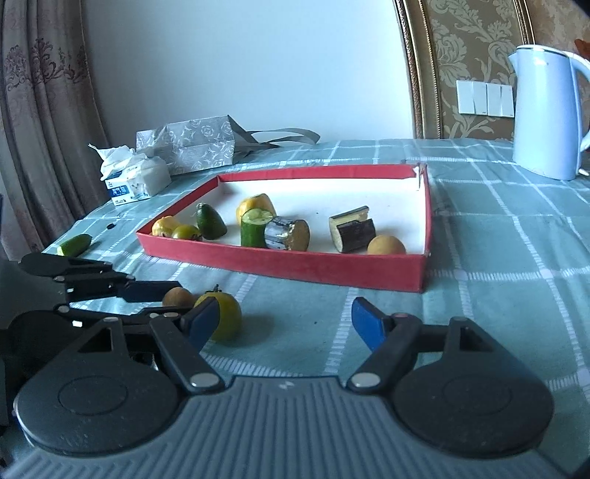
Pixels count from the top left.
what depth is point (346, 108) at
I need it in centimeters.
Point (346, 108) sits about 71.2 cm away.
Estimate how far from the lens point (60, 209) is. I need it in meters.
It's roughly 0.750 m from the lens.
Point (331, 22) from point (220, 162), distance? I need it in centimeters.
Roughly 50.9 cm in a straight line.
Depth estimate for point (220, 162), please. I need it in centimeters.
That's 58.9 cm.
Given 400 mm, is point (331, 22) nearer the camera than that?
nope
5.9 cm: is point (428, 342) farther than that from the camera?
yep
